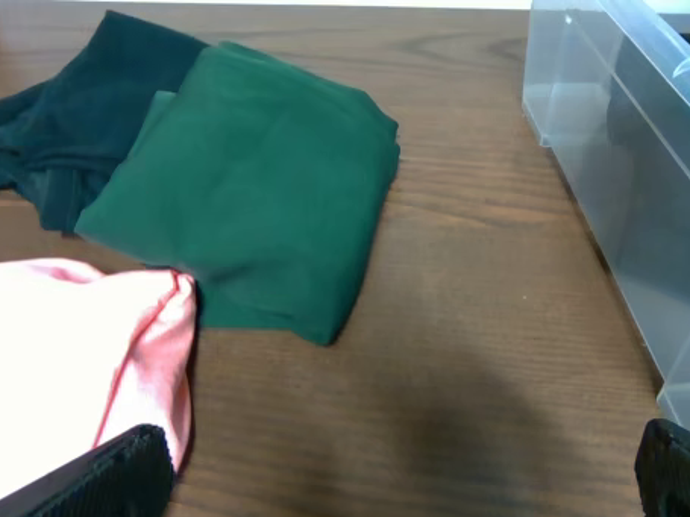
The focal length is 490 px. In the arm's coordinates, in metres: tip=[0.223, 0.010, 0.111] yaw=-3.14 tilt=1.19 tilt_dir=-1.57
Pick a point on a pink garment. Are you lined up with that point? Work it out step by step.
Pink garment: at (46, 341)
Where the gripper would land if lowered vertically: below the image
Gap right in the image ≈ -0.142 m
Gap up in the image ≈ 0.074 m
Image right, in the arm's axes = (cos(yaw), sin(yaw)) = (cos(-3.14), sin(-3.14)) = (-1.000, -0.002)
Image up, in the arm's axes = (-sin(yaw), cos(yaw)) = (0.002, -1.000)
Move = gap right * image right + gap up * image up = -0.142 * (-1.000, -0.002) + 0.074 * (0.002, -1.000) = (0.142, -0.074) m
Goal = tip + move = (0.223, 0.010) + (0.142, -0.074) = (0.365, -0.064) m
Distance to move = sqrt(0.142^2 + (-0.074)^2) = 0.160 m
Lined up (within 0.02 m)? 0.160 >= 0.02, so no
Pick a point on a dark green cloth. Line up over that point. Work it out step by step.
Dark green cloth: at (241, 199)
Where the gripper would land if lowered vertically: below the image
Gap right in the image ≈ -0.073 m
Gap up in the image ≈ 0.147 m
Image right, in the arm's axes = (cos(yaw), sin(yaw)) = (cos(-3.14), sin(-3.14)) = (-1.000, -0.002)
Image up, in the arm's axes = (-sin(yaw), cos(yaw)) = (0.002, -1.000)
Move = gap right * image right + gap up * image up = -0.073 * (-1.000, -0.002) + 0.147 * (0.002, -1.000) = (0.073, -0.147) m
Goal = tip + move = (0.223, 0.010) + (0.073, -0.147) = (0.296, -0.137) m
Distance to move = sqrt(0.073^2 + (-0.147)^2) = 0.164 m
Lined up before the move (within 0.02 m)? 0.164 >= 0.02, so no
